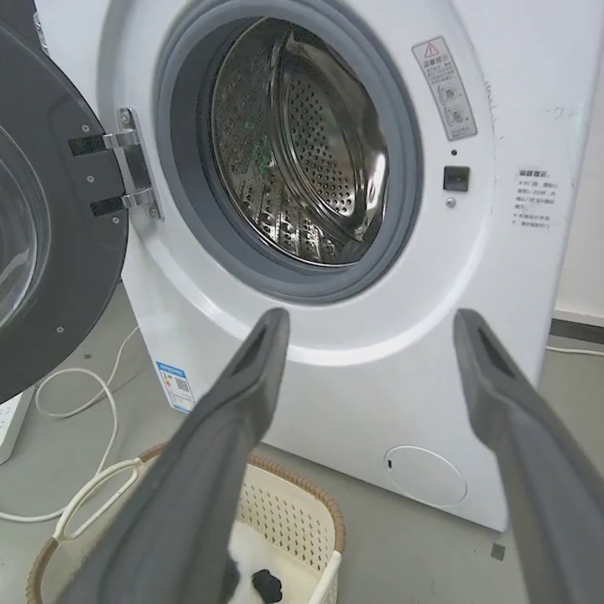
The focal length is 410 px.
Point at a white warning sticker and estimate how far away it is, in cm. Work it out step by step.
Pixel: (445, 87)
Edge pixels: (427, 41), (466, 137)
Apparent size = √((466 − 427)² + (137 − 41)²) = 104 px
Physical size ≈ 8.1 cm
Depth = focal length × physical size ÷ apparent size = 410 × 8.1 ÷ 104 = 31.9 cm
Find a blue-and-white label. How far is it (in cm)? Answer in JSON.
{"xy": [177, 387], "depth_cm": 72.2}
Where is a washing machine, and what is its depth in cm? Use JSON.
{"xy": [346, 370], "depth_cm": 51.4}
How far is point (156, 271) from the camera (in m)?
0.59
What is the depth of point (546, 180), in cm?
31.7
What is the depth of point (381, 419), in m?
0.53
